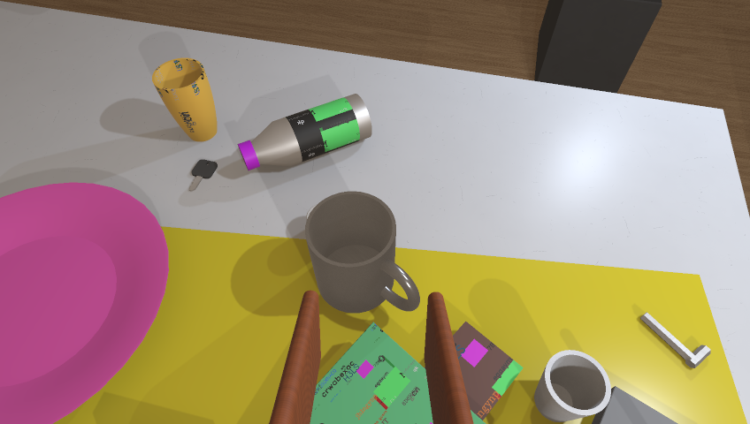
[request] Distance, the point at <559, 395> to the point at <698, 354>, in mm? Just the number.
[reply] 124
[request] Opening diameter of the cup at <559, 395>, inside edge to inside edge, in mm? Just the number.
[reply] 38
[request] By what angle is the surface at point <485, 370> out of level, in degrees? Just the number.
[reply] 0
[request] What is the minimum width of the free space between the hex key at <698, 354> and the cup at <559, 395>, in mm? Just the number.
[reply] 94
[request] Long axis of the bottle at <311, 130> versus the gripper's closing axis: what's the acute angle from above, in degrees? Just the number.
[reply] 27
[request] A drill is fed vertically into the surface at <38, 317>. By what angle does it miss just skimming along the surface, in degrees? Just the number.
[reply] 90
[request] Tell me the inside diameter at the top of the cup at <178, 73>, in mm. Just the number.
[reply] 48
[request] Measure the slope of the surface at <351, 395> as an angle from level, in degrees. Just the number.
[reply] 11
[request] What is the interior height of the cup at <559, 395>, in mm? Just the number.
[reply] 51
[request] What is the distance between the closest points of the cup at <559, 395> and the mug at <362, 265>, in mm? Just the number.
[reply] 102
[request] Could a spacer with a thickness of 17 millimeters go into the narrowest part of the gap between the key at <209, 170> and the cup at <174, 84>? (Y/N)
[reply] Y
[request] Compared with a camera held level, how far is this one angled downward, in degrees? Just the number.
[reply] 54
